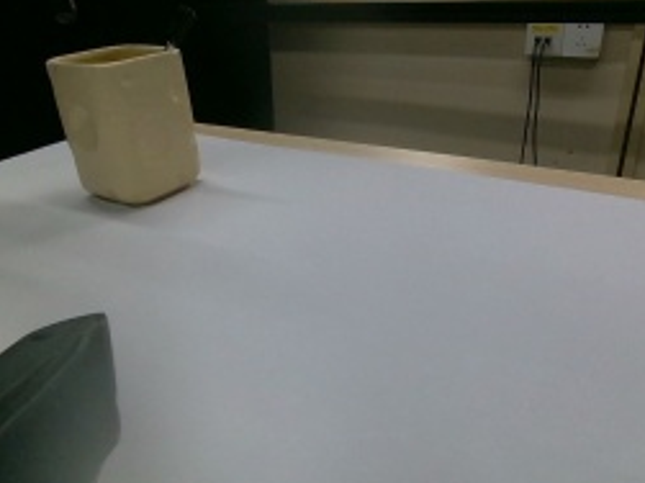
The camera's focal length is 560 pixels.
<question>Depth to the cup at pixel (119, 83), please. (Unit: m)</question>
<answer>0.395 metres</answer>
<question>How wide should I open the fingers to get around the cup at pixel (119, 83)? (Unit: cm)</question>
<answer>9.8 centimetres</answer>
